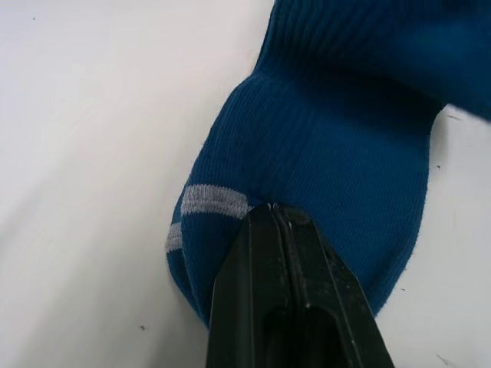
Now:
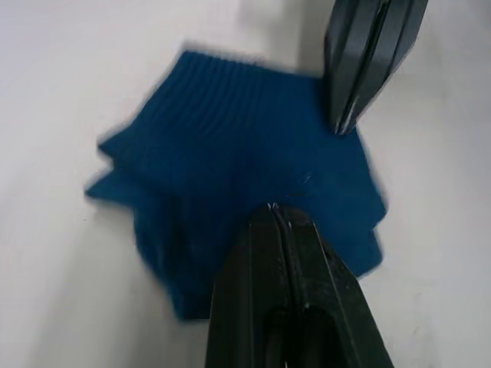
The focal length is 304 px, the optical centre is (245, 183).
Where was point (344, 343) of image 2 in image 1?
on the gripper
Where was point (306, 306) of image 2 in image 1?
on the gripper
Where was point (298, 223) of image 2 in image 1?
on the gripper
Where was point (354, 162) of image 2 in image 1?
moved
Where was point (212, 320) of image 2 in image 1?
on the gripper
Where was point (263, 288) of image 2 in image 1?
on the gripper
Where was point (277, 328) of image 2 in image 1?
on the gripper
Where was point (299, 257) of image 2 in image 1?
on the gripper
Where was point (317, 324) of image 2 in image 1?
on the gripper
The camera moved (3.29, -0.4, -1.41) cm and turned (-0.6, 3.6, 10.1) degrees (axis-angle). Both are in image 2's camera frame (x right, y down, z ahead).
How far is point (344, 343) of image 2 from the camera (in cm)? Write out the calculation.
Match in image 1: it moves with the camera, so can't triangulate
Depth by eye: about 5.1 cm
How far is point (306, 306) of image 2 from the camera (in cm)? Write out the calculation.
Match in image 1: it moves with the camera, so can't triangulate
Depth by eye: about 5.6 cm
